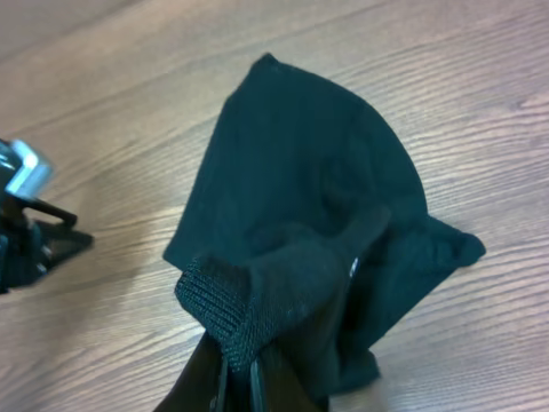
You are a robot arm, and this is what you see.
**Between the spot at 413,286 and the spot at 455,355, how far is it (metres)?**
Roughly 0.086 metres in a straight line.

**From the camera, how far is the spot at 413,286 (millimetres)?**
About 446 millimetres.

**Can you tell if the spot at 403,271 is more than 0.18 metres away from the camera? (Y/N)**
Y.

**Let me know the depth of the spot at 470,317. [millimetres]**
The camera is 442 millimetres from the spot at 470,317.

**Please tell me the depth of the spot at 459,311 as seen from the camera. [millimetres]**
That's 444 millimetres.

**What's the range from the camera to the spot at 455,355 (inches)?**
About 17.1 inches from the camera.

